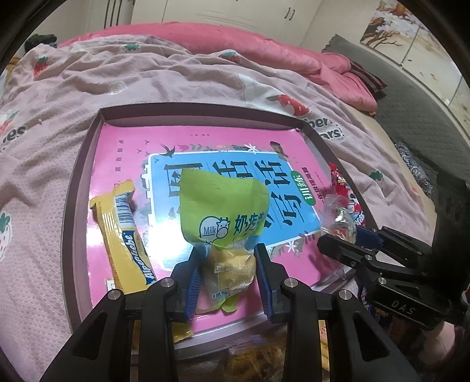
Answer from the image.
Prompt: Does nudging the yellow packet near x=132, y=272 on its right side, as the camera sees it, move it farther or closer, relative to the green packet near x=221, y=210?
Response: farther

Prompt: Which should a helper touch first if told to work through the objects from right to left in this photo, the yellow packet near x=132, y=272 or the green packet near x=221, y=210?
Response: the green packet

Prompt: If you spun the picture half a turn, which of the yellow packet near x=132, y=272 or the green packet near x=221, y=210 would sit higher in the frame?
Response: the yellow packet

